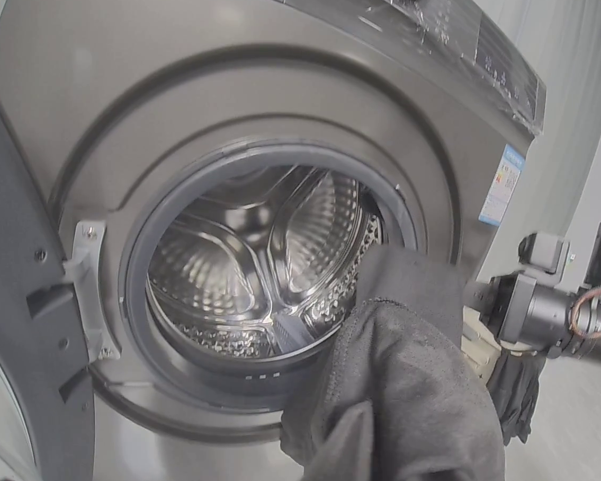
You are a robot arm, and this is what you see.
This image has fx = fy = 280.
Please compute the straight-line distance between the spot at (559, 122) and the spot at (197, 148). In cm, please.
189.3

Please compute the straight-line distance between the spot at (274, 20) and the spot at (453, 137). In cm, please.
21.1

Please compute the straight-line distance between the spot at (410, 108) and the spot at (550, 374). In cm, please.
151.2

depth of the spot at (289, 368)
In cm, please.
38.3

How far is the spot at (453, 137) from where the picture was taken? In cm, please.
26.1

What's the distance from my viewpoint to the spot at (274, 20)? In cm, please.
17.6

